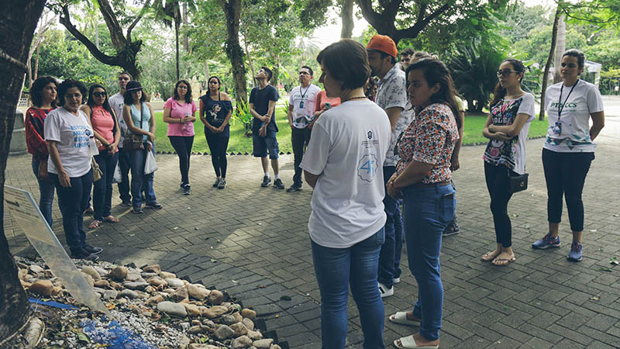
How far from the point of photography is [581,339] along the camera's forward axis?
3.37 metres

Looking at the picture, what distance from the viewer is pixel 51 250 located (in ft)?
9.10

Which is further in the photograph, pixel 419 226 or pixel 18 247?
pixel 18 247

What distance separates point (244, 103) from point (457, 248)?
1274cm

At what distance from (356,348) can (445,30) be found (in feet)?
50.0

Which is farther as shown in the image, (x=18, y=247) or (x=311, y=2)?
(x=311, y=2)

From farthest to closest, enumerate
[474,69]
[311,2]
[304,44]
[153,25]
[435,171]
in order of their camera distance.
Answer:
1. [304,44]
2. [153,25]
3. [474,69]
4. [311,2]
5. [435,171]

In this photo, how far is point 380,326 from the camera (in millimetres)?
2729

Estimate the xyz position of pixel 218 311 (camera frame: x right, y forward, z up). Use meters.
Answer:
(-0.73, 3.70, -1.09)

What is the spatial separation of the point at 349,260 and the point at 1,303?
6.76 feet

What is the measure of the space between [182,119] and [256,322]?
5.06 meters

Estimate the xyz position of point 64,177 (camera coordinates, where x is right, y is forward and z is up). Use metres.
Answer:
(-2.61, 4.92, -0.03)

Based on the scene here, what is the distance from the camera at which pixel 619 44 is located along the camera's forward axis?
156 feet

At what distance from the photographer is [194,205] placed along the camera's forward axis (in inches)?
293

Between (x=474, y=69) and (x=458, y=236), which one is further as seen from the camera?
(x=474, y=69)

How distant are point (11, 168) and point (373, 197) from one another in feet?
38.6

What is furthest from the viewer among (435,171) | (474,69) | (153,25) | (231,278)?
(153,25)

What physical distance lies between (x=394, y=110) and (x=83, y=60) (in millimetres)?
47799

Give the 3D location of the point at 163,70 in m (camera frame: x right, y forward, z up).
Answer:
(-14.40, 45.44, 10.22)

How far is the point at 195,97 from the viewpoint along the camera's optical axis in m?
45.8

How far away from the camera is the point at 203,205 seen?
749 cm

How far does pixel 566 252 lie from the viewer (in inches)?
201

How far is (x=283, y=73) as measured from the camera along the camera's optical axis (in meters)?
25.6
